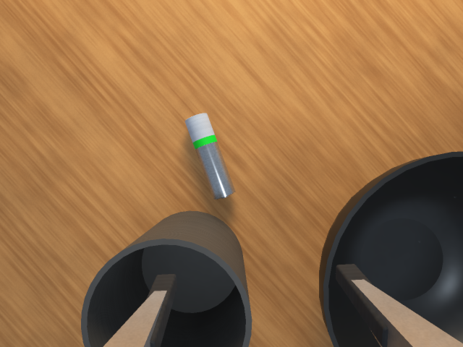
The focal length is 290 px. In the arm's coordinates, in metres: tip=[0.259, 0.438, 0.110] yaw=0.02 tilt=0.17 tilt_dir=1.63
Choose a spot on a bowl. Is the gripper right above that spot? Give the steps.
Bowl: at (400, 247)
Going straight down, the gripper lands at: (244, 227)
Gap right in the picture ≈ 0.124 m
Gap up in the picture ≈ -0.022 m
Picture right, in the arm's axes = (cos(yaw), sin(yaw)) = (cos(0.02), sin(0.02)) = (1.000, 0.020)
Picture up, in the arm's axes = (-sin(yaw), cos(yaw)) = (-0.020, 1.000)
Move = gap right × picture right + gap up × picture up = 0.124 × (1.000, 0.020) + (-0.022) × (-0.020, 1.000) = (0.124, -0.020) m
New position = tip + move = (0.259, 0.438) + (0.124, -0.020) = (0.383, 0.418) m
Distance to move = √(0.124² + (-0.020)²) = 0.126 m
Lined up (within 0.02 m)? 0.126 ≥ 0.02, so no
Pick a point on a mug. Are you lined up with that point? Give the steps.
Mug: at (198, 280)
Going straight down, the gripper lands at: (244, 227)
Gap right in the picture ≈ -0.040 m
Gap up in the picture ≈ -0.040 m
Picture right, in the arm's axes = (cos(yaw), sin(yaw)) = (cos(0.02), sin(0.02)) = (1.000, 0.020)
Picture up, in the arm's axes = (-sin(yaw), cos(yaw)) = (-0.020, 1.000)
Move = gap right × picture right + gap up × picture up = -0.040 × (1.000, 0.020) + (-0.040) × (-0.020, 1.000) = (-0.039, -0.041) m
New position = tip + move = (0.259, 0.438) + (-0.039, -0.041) = (0.220, 0.397) m
Distance to move = √((-0.039)² + (-0.041)²) = 0.057 m
Lined up (within 0.02 m)? 0.057 ≥ 0.02, so no
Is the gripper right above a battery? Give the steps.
Battery: at (210, 156)
Going straight down, the gripper lands at: (244, 227)
Gap right in the picture ≈ -0.024 m
Gap up in the picture ≈ 0.058 m
Picture right, in the arm's axes = (cos(yaw), sin(yaw)) = (cos(0.02), sin(0.02)) = (1.000, 0.020)
Picture up, in the arm's axes = (-sin(yaw), cos(yaw)) = (-0.020, 1.000)
Move = gap right × picture right + gap up × picture up = -0.024 × (1.000, 0.020) + 0.058 × (-0.020, 1.000) = (-0.025, 0.058) m
New position = tip + move = (0.259, 0.438) + (-0.025, 0.058) = (0.234, 0.496) m
Distance to move = √((-0.025)² + 0.058²) = 0.063 m
Lined up (within 0.02 m)? 0.063 ≥ 0.02, so no
